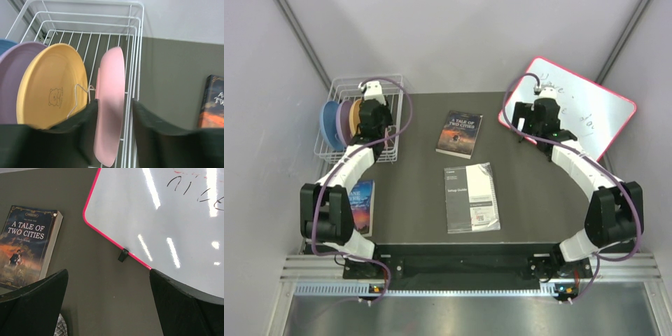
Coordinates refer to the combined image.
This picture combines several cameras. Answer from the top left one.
How far away is the orange-tan plate near (52, 87) from the hand's fingertips (centimeters)? Roughly is fine.
15 centimetres
Please find the distance between the pink plate near (111, 76) and the gripper's fingertips. (in centimeters) Roughly is fine.
3 centimetres
Q: lateral offset of the lavender plate near (12, 70) from the end effector's fingertips. (in centimeters) Roughly is fine.
left by 17 centimetres
